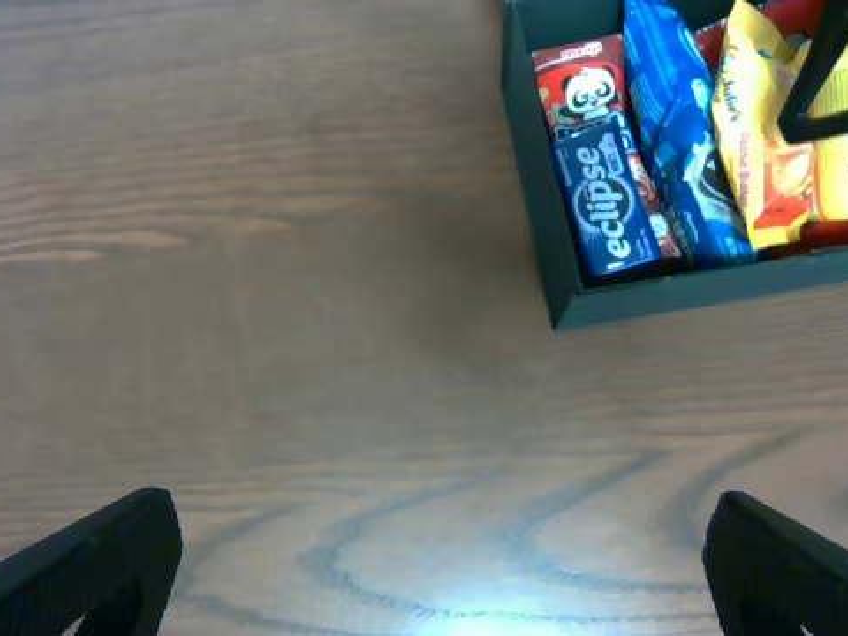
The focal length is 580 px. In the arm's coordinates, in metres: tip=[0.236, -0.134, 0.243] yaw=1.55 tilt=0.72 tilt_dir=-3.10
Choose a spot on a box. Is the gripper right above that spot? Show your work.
Box: at (847, 265)
Where the gripper would land: (458, 486)
Error right in the picture ≈ 0.209 m
Error up in the picture ≈ 0.116 m
Picture right, in the arm's axes = (cos(yaw), sin(yaw)) = (cos(1.55), sin(1.55)) = (0.021, 1.000)
Picture up, in the arm's axes = (-sin(yaw), cos(yaw)) = (-1.000, 0.021)
Move = error right * picture right + error up * picture up = 0.209 * (0.021, 1.000) + 0.116 * (-1.000, 0.021) = (-0.112, 0.211) m
Goal = tip + move = (0.236, -0.134) + (-0.112, 0.211) = (0.124, 0.077) m
Length of the move = sqrt((-0.112)^2 + 0.211^2) = 0.239 m
Lined up (within 0.02 m)? 0.239 >= 0.02, so no
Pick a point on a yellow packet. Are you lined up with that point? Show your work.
Yellow packet: at (769, 165)
Where the gripper would land: (458, 486)
Error right in the picture ≈ 0.157 m
Error up in the picture ≈ 0.158 m
Picture right, in the arm's axes = (cos(yaw), sin(yaw)) = (cos(1.55), sin(1.55)) = (0.021, 1.000)
Picture up, in the arm's axes = (-sin(yaw), cos(yaw)) = (-1.000, 0.021)
Move = error right * picture right + error up * picture up = 0.157 * (0.021, 1.000) + 0.158 * (-1.000, 0.021) = (-0.155, 0.160) m
Goal = tip + move = (0.236, -0.134) + (-0.155, 0.160) = (0.081, 0.026) m
Length of the move = sqrt((-0.155)^2 + 0.160^2) = 0.223 m
Lined up (within 0.02 m)? 0.223 >= 0.02, so no
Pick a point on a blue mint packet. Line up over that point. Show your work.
Blue mint packet: at (666, 69)
Where the gripper would land: (458, 486)
Error right in the picture ≈ 0.117 m
Error up in the picture ≈ 0.226 m
Picture right, in the arm's axes = (cos(yaw), sin(yaw)) = (cos(1.55), sin(1.55)) = (0.021, 1.000)
Picture up, in the arm's axes = (-sin(yaw), cos(yaw)) = (-1.000, 0.021)
Move = error right * picture right + error up * picture up = 0.117 * (0.021, 1.000) + 0.226 * (-1.000, 0.021) = (-0.224, 0.122) m
Goal = tip + move = (0.236, -0.134) + (-0.224, 0.122) = (0.012, -0.012) m
Length of the move = sqrt((-0.224)^2 + 0.122^2) = 0.255 m
Lined up already (within 0.02 m)? 0.255 >= 0.02, so no
